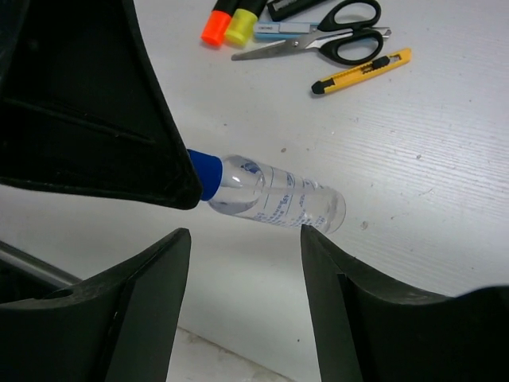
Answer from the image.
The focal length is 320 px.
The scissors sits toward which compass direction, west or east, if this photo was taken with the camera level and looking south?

West.

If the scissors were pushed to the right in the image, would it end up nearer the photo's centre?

No.

